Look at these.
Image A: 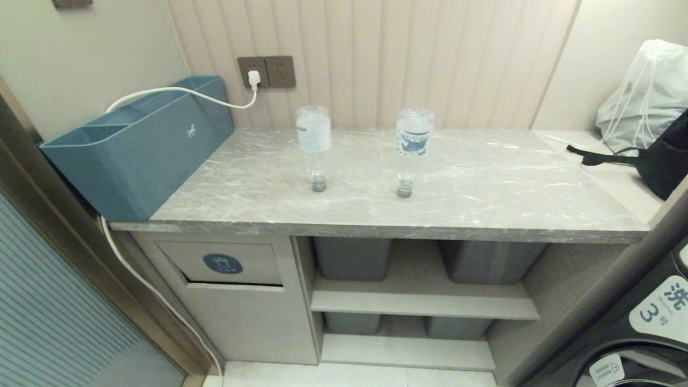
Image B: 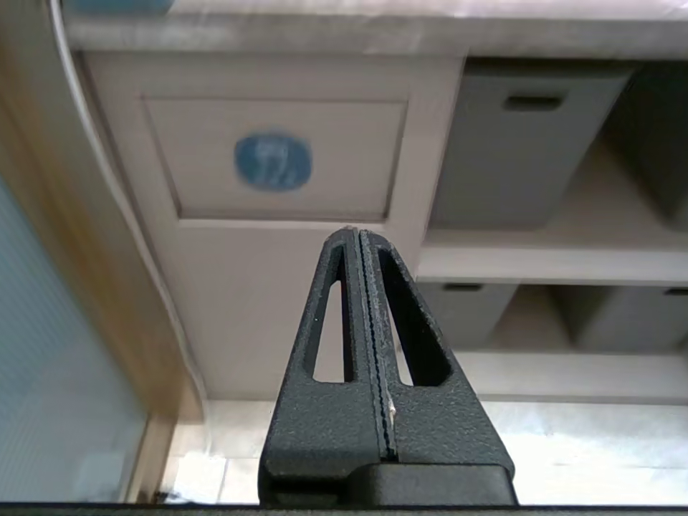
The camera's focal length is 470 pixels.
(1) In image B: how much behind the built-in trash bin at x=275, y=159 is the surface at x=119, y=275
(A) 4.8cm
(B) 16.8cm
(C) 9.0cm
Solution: C
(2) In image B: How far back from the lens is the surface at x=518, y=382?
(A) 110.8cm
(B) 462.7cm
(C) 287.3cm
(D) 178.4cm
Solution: A
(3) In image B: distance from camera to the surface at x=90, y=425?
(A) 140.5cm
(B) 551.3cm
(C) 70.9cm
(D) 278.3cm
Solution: C
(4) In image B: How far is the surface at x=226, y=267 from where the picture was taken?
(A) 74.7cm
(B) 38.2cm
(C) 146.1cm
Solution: A
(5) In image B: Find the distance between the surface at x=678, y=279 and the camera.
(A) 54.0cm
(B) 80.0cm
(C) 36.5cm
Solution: B
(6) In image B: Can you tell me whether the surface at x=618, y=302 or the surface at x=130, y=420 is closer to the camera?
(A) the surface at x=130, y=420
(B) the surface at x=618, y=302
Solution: A
